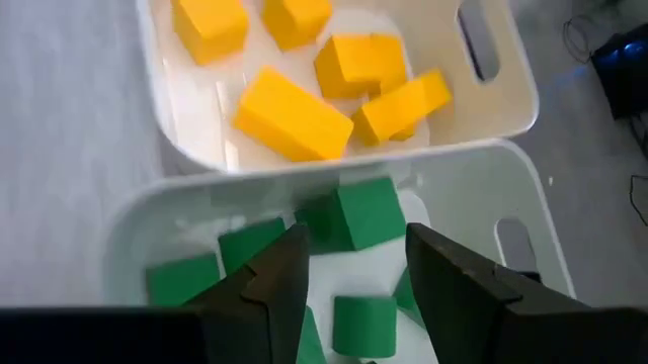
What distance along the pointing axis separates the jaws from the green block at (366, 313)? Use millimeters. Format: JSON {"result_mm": 45}
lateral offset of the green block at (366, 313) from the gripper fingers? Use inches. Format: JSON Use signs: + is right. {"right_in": 0.5}
